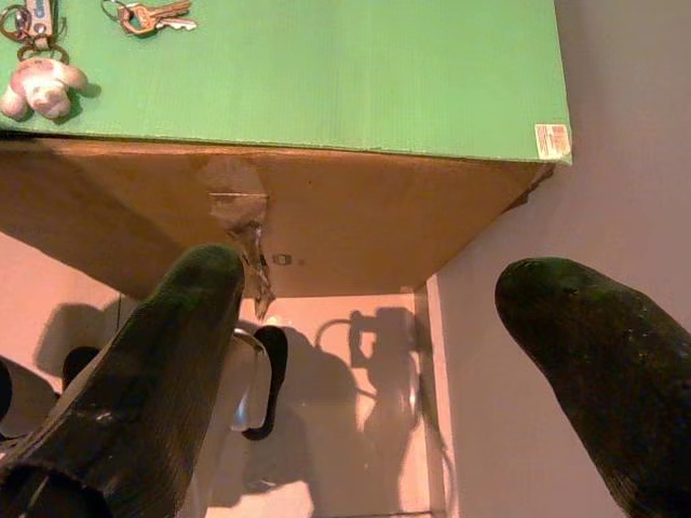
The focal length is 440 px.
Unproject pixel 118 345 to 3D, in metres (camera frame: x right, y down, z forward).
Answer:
(-0.033, 0.014, 0.065)

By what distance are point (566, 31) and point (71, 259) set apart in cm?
54.5

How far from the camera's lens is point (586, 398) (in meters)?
0.077

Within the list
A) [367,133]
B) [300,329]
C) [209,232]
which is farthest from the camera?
[300,329]

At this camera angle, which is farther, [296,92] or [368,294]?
[368,294]

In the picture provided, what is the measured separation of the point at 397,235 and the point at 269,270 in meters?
0.194

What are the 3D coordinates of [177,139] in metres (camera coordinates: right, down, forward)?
(-0.102, -0.071, 0.278)

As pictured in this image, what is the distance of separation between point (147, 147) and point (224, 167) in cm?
4.9

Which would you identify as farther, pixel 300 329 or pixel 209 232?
pixel 300 329

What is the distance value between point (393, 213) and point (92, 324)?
541 millimetres

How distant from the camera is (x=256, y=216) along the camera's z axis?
0.394m

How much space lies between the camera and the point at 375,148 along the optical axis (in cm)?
28.3

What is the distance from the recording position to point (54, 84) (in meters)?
0.269

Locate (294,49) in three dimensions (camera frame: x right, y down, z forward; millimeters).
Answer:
(-30, -135, 293)

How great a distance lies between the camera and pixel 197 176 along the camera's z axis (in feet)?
1.042

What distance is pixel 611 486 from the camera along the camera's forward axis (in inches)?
2.90

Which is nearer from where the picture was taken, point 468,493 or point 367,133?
point 367,133

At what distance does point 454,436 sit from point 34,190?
56.8 cm

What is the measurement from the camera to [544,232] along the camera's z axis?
36.8 centimetres

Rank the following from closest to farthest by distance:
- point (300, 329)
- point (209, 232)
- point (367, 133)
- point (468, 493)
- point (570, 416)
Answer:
point (570, 416) → point (367, 133) → point (209, 232) → point (468, 493) → point (300, 329)

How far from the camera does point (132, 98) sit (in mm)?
279

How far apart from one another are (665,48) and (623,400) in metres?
0.258

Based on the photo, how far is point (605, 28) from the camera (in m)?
0.292
